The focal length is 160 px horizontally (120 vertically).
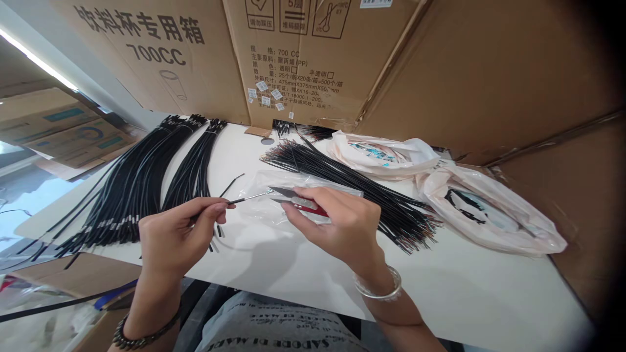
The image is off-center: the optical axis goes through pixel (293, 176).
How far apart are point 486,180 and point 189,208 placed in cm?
69.6

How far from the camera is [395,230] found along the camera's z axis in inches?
15.17

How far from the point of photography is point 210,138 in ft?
1.717

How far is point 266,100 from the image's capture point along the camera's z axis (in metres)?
0.493

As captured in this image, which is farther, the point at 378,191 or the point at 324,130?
the point at 324,130

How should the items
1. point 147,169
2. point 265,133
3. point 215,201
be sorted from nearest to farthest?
point 215,201 → point 147,169 → point 265,133

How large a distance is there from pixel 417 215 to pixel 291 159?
392mm

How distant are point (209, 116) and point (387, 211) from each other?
74.9 centimetres

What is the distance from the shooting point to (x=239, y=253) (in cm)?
33.8

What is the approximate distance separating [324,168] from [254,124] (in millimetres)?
359

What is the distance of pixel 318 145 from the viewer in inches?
22.59

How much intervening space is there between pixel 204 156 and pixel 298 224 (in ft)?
1.501

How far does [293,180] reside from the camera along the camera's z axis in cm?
32.4

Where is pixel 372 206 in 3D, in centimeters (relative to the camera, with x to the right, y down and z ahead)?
(8.0, 4.1, 15.7)

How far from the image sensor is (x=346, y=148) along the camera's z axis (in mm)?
473

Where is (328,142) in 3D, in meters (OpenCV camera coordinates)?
(0.131, -0.166, 0.580)

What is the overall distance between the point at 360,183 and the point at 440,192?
22.6 cm

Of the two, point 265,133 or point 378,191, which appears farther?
point 265,133

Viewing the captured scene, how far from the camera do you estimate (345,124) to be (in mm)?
503

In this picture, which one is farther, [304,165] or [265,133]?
[265,133]

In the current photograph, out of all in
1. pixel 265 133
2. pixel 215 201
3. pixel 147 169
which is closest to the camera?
pixel 215 201

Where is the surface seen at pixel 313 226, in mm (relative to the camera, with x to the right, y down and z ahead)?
(21, 69, 159)

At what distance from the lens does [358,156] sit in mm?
445
